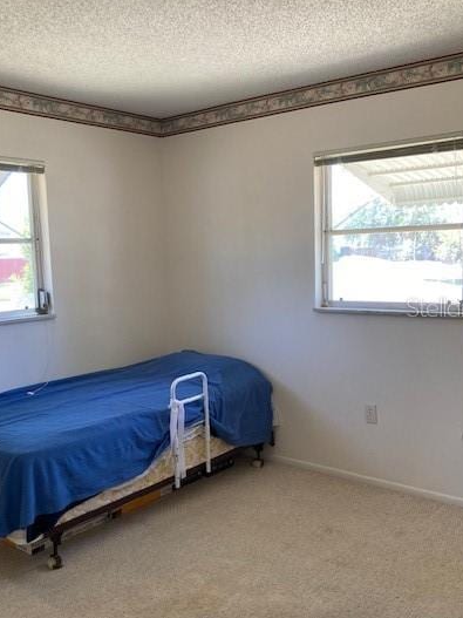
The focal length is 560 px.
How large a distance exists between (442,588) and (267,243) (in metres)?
2.24

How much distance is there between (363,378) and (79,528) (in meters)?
1.83

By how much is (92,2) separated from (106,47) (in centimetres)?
50

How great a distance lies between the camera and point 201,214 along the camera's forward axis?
412 cm

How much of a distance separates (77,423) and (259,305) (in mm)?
1560

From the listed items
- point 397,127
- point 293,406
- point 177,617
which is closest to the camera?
point 177,617

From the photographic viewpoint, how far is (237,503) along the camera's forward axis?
3.27 m

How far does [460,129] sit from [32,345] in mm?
2790

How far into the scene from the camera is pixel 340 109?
3.36 m

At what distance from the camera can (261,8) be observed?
233 centimetres

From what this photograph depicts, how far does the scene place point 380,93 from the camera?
3201mm

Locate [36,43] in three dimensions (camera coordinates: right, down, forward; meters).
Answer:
(-0.92, -1.25, 2.66)

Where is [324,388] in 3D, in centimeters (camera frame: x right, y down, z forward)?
(60, 52, 363)

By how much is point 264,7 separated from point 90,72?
47.2 inches

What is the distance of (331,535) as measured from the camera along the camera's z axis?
2.85 m

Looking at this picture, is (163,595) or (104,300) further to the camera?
(104,300)

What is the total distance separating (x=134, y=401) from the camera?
3140 millimetres

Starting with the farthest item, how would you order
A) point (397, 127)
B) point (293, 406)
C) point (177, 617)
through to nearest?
point (293, 406)
point (397, 127)
point (177, 617)

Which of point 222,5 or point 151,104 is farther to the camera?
point 151,104

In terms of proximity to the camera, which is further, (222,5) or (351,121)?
(351,121)

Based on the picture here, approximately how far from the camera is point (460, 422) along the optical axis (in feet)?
10.2

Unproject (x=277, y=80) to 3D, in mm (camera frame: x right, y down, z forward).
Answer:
(274, -1367, 3351)

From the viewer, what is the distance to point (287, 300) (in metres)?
3.73
